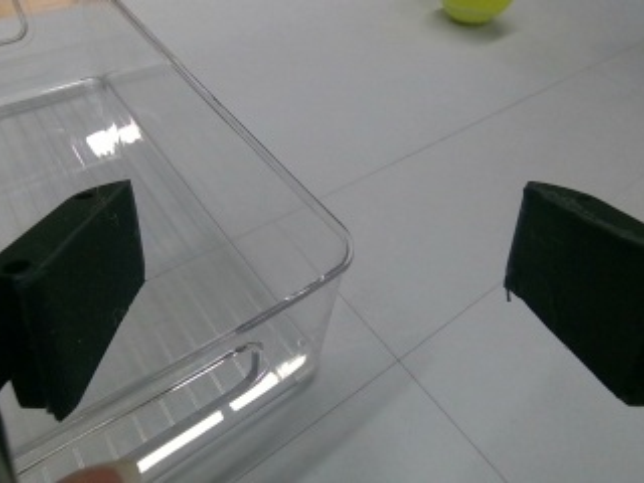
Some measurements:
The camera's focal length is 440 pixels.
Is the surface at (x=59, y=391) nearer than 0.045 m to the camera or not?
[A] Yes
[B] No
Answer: B
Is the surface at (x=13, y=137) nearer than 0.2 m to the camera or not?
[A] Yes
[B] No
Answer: B
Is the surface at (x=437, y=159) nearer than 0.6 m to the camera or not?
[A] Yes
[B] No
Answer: A
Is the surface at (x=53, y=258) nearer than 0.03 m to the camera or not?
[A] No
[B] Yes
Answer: A
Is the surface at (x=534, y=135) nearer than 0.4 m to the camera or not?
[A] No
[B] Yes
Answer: B
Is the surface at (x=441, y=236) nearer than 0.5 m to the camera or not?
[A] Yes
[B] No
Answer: A
